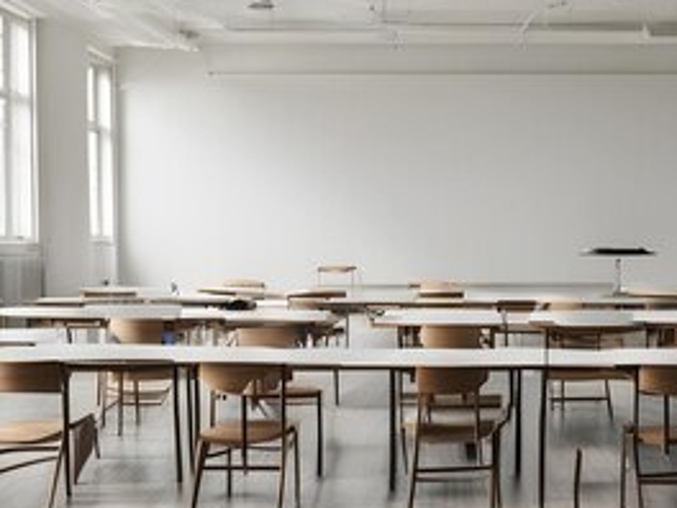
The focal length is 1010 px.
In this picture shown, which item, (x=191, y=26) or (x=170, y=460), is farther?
(x=191, y=26)

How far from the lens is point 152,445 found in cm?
643

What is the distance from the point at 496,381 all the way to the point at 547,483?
3516 millimetres

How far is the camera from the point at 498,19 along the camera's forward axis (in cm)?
1480

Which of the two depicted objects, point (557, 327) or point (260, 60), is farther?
point (260, 60)

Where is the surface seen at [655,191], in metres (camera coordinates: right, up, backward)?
(5.00, 0.98, -15.54)

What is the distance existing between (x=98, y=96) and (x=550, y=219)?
24.4 feet

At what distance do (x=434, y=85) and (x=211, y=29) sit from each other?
3531 millimetres

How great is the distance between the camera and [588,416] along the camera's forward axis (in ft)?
23.1

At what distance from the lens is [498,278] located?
1587cm

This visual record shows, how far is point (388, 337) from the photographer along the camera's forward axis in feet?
40.5

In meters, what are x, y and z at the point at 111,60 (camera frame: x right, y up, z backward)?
(-3.56, 3.09, -16.50)

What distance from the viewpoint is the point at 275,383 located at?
6.27 metres

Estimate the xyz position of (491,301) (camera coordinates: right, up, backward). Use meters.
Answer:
(1.25, -0.39, -8.27)

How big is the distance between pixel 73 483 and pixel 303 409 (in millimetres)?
2299

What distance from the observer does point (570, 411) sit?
23.7 ft

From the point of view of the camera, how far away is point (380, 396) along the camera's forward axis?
26.3ft

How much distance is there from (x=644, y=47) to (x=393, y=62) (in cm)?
401

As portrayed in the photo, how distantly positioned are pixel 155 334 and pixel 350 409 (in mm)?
1570

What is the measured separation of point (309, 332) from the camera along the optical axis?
7.04 meters

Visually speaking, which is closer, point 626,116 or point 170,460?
point 170,460
